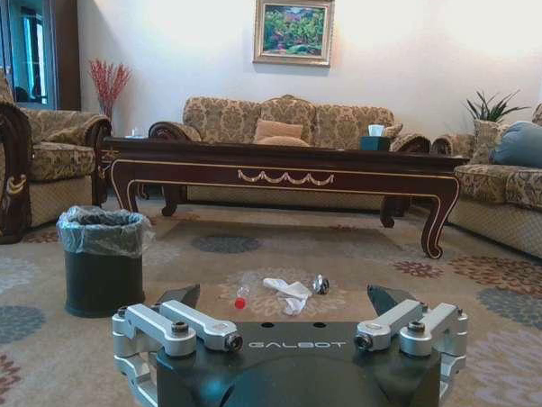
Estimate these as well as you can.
(1) What's the camera's distance to the red cap @ (240, 299)?
Solution: About 1.07 m
(2) What's the distance to point (29, 146) from the camera position?
Solution: About 1.67 m
(3) Point (499, 213) or point (14, 79): which one is nearer the camera?
Solution: Point (499, 213)
(4) Camera distance of point (362, 23)?
Solution: About 3.63 m
(5) Distance from point (297, 89) to the red cap @ (240, 299)?
Solution: About 3.07 m
(6) If I'm looking through this camera, how far away is point (411, 78)?
Solution: About 3.70 m
(7) Is point (267, 179) at a shallower depth than point (297, 89)?
Solution: Yes
